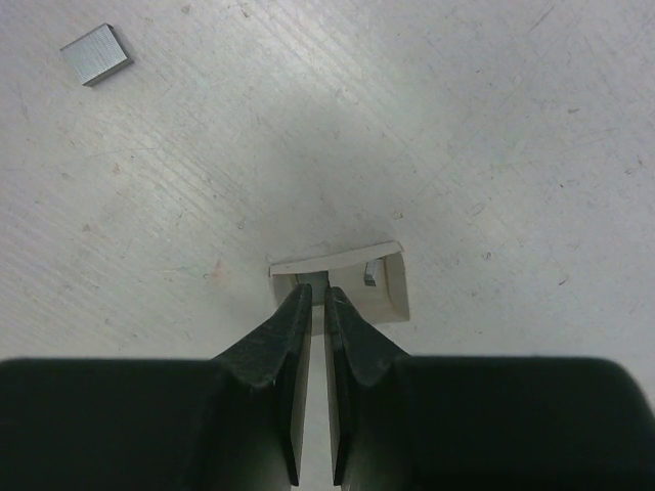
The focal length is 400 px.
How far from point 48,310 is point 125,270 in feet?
0.125

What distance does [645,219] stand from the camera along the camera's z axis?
0.169 meters

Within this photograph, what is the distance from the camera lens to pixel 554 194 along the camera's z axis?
0.163 metres

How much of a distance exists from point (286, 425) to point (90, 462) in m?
0.045

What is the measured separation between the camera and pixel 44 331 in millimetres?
168

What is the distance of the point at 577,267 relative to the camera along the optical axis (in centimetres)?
17.3

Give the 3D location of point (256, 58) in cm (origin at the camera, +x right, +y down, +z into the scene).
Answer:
(-2.4, -6.5, 14.1)

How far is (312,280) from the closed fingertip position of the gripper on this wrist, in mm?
20

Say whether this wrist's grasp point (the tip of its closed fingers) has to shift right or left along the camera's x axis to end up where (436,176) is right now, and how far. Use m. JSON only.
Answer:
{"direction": "right", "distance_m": 0.046}

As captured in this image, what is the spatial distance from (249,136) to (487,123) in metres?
0.090

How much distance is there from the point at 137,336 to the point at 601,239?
0.202 m

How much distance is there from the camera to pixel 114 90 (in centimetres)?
14.1

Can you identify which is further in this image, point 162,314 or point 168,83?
point 162,314

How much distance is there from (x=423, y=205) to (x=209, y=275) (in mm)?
91

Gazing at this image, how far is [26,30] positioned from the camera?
5.28 inches

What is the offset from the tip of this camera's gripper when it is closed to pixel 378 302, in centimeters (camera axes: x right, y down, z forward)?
(2.5, 0.6, 2.3)

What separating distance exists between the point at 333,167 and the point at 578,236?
0.109 metres

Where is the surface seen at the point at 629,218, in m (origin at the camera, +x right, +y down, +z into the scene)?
(0.129, -0.011, 0.168)

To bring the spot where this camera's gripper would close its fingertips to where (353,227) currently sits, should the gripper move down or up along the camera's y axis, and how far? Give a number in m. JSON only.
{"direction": "up", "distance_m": 0.025}

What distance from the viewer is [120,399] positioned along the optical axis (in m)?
0.031

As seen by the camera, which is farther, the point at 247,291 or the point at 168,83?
the point at 247,291

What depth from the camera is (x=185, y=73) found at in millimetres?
141

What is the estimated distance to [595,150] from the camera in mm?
159

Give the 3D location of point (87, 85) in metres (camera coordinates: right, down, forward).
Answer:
(-0.083, -0.055, 0.139)

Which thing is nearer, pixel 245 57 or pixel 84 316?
pixel 245 57
